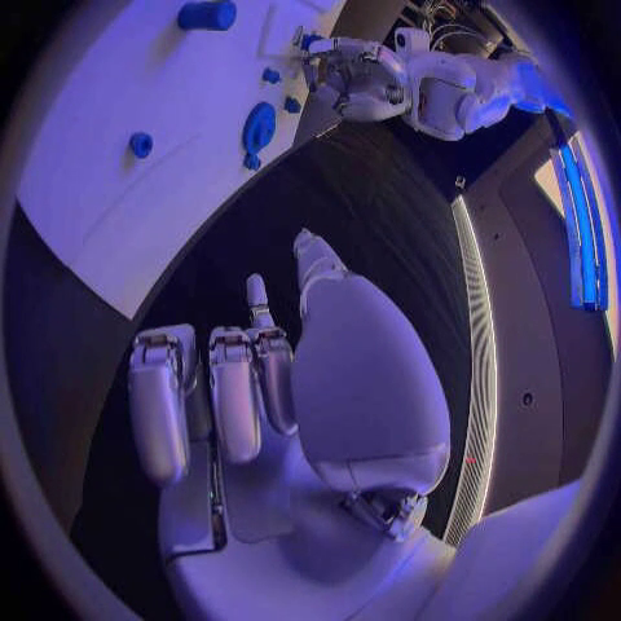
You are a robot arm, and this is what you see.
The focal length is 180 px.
### From where the camera stands, is the spot at [256, 145] or the spot at [252, 123] closer?
spot at [252, 123]

### Need depth of the spot at [157, 294] from the camera. (Unit: centimetres) Number only.
17.7

### Which is farther away in this picture, the spot at [206, 216] or the spot at [214, 180]?
spot at [206, 216]

### Quick one: depth of the spot at [202, 161]? (Unit: centimetres) Number only.
13.9

### What is the depth value of the spot at [189, 149]? (Unit: centimetres) Number only.
11.3

### I'd like to know the distance between the spot at [157, 294] and the spot at [202, 161]. (Unit: centimetres) Number only.
14.4

### how far away is the spot at [206, 216] from the spot at [214, 180]
(Unit: centimetres) Number only.
4.5

